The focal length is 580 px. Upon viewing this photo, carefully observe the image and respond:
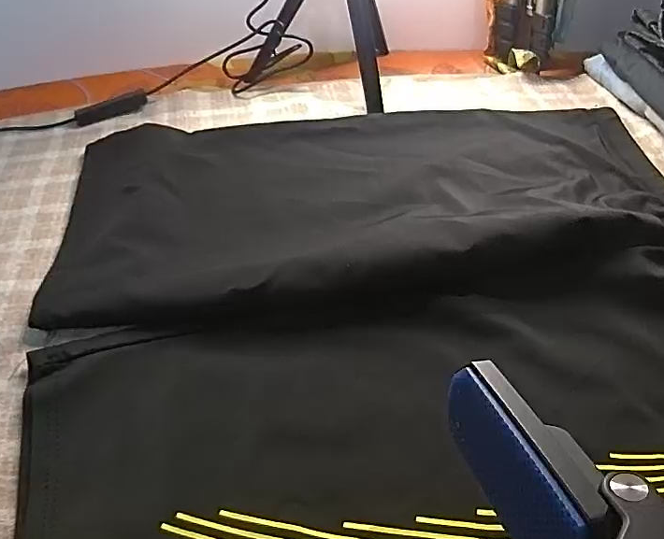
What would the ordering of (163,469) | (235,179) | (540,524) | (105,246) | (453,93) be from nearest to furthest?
1. (540,524)
2. (163,469)
3. (105,246)
4. (235,179)
5. (453,93)

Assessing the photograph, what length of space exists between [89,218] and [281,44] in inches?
11.27

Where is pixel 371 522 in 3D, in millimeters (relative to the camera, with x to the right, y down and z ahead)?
(21, 108, 230)

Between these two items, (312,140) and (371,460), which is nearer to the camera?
(371,460)

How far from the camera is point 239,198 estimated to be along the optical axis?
0.382m

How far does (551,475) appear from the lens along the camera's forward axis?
8.2 cm

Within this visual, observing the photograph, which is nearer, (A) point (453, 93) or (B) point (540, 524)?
(B) point (540, 524)

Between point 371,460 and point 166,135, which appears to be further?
point 166,135

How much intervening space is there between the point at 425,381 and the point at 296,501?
0.089m

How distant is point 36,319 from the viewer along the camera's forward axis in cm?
28.9

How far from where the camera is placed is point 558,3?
21.80 inches

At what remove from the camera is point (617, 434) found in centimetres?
26.3

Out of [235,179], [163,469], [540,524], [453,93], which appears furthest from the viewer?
[453,93]

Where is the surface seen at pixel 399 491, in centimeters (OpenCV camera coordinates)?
(3.3, 9.8, 24.1)

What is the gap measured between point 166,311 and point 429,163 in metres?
0.222

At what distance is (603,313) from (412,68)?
364mm

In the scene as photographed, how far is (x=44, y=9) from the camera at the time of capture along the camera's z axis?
0.503m

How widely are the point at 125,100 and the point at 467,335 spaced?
0.360 meters

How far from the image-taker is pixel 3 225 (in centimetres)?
36.1

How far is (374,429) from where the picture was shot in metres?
0.264

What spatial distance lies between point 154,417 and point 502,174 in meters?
0.296

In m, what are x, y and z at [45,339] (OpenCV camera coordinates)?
(-0.156, 0.042, 0.289)

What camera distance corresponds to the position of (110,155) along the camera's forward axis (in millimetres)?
412
